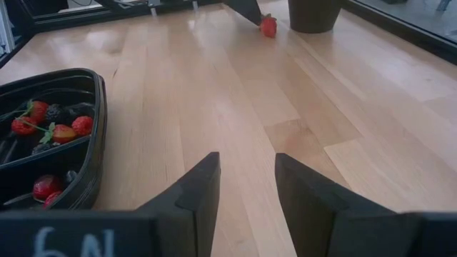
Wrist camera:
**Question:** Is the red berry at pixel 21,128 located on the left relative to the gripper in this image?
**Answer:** yes

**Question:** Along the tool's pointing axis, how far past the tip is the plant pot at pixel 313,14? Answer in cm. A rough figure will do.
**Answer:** 35 cm

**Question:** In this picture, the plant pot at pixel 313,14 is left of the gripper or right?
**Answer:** right

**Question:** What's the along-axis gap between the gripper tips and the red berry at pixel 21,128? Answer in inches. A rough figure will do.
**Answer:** 6 in

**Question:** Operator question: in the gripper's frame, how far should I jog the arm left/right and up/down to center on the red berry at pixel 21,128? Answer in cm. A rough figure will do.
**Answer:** left 26 cm, down 4 cm

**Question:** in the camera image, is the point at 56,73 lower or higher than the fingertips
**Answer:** higher

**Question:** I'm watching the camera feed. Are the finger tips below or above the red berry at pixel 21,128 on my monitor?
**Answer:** below

